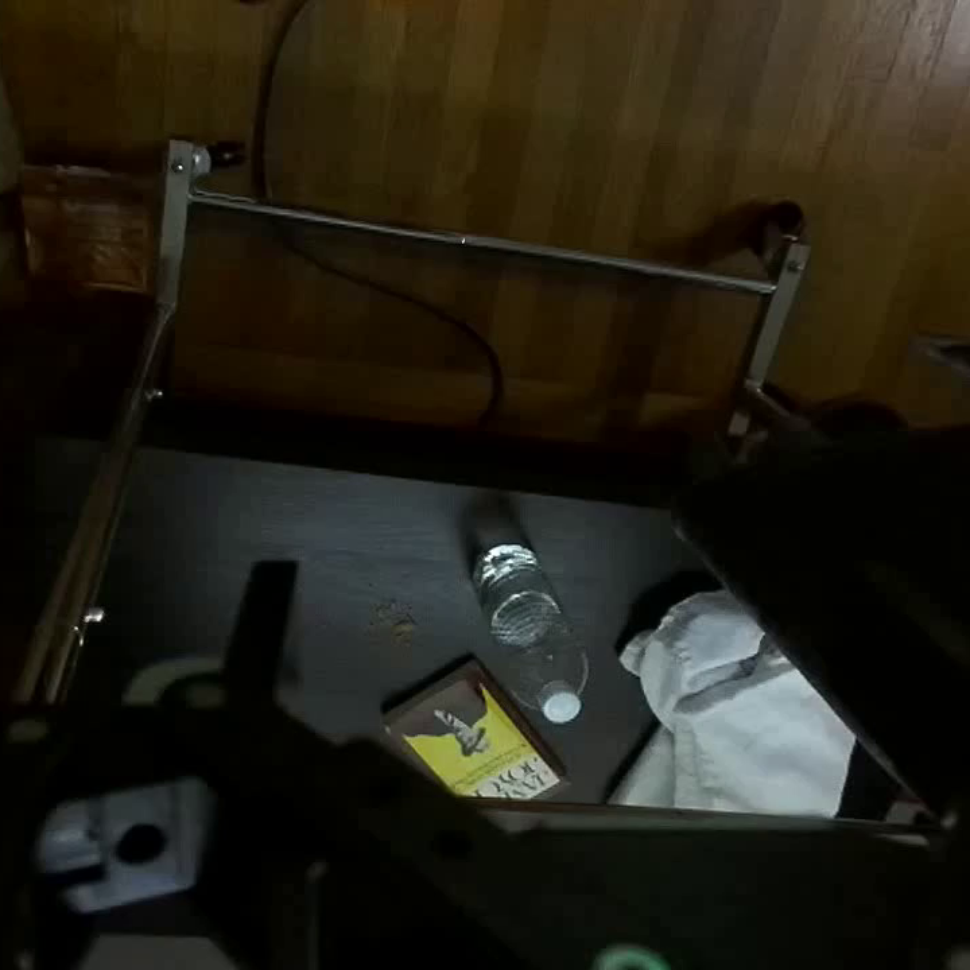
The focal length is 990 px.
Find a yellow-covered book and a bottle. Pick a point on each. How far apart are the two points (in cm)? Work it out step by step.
Yellow-covered book: at (461, 732), depth: about 92.8 cm
Bottle: at (527, 621), depth: about 79.5 cm
Offset in the image plane: about 12.9 cm
Depth offset = 92.8 - 79.5 = 13.3 cm
Distance = sqrt(offset in the image plane^2 + depth offset^2) = sqrt(12.9^2 + 13.3^2) = 18.5 cm
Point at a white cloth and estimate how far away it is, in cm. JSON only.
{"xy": [749, 749], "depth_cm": 89.3}
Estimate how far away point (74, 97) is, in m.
1.088
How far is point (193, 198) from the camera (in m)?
1.042
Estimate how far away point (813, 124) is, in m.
1.179
